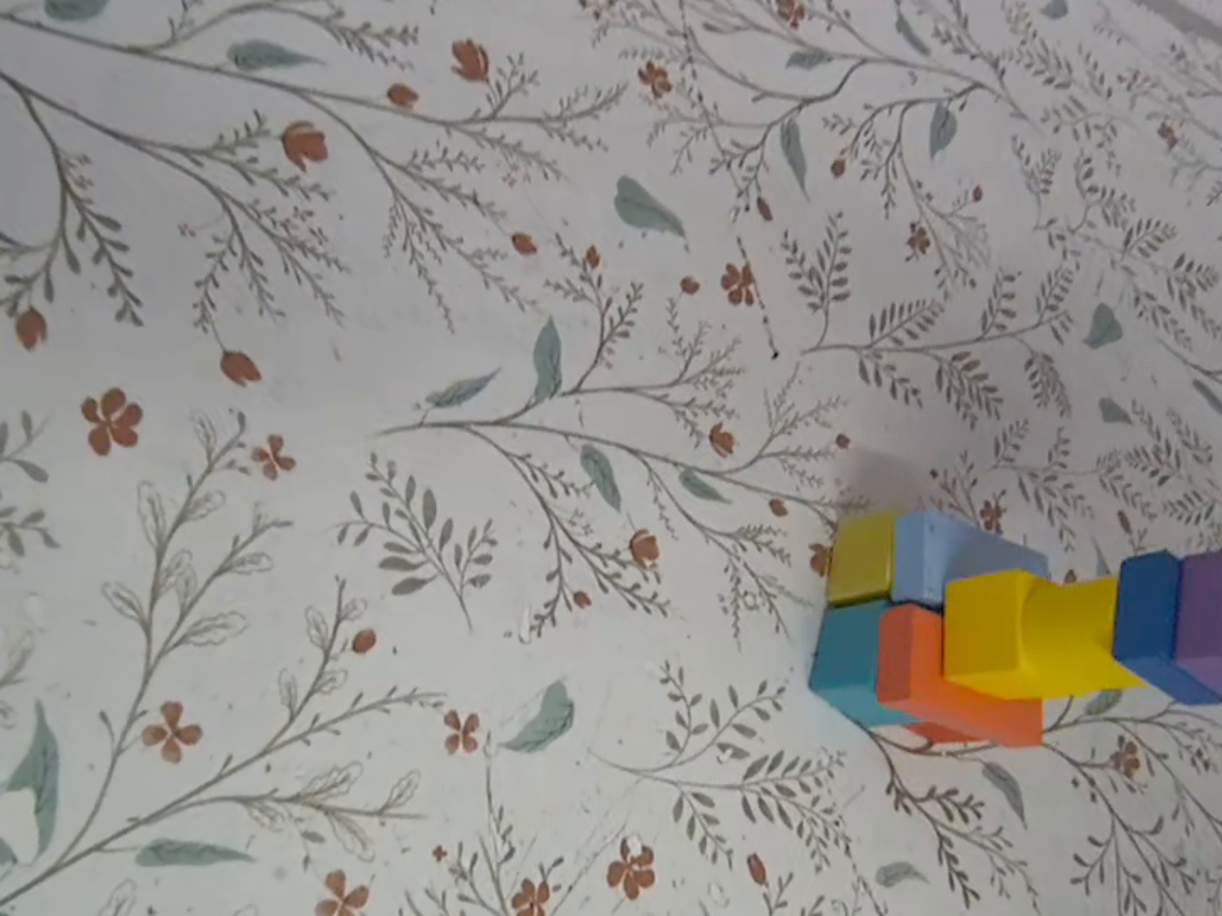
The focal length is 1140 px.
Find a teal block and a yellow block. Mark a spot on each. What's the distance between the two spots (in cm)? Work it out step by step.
Teal block: at (852, 627), depth ≈ 39.4 cm
Yellow block: at (1031, 636), depth ≈ 34.4 cm
Offset in the image plane ≈ 4.0 cm
Depth offset = 39.4 - 34.4 = 5.0 cm
Straight-line distance = sqrt(offset in the image plane^2 + depth offset^2) = sqrt(4.0^2 + 5.0^2) = 6.4 cm
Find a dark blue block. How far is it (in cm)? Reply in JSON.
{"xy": [1156, 572], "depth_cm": 31.6}
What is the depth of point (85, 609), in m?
0.295
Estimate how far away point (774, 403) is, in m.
0.426
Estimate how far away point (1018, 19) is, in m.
0.571
